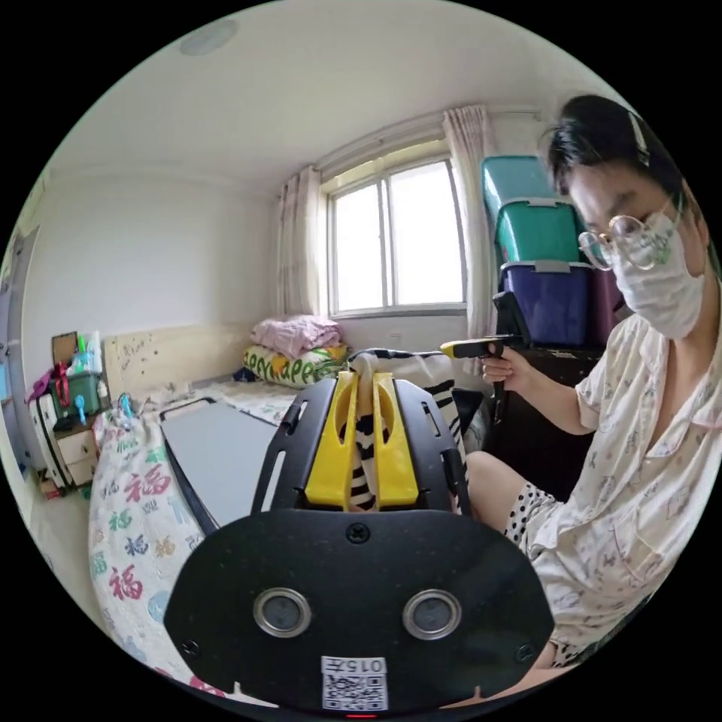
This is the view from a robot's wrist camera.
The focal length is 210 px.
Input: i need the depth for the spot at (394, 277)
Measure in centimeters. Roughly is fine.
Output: Approximately 215 cm.
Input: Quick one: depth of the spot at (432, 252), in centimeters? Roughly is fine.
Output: Roughly 192 cm from the viewpoint.
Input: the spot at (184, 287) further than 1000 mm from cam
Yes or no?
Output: yes
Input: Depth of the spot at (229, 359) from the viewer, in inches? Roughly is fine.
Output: Around 95 in.
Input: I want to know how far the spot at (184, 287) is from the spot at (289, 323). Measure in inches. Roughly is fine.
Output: 59 in or so.
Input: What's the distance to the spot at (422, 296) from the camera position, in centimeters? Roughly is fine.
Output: Looks like 208 cm.
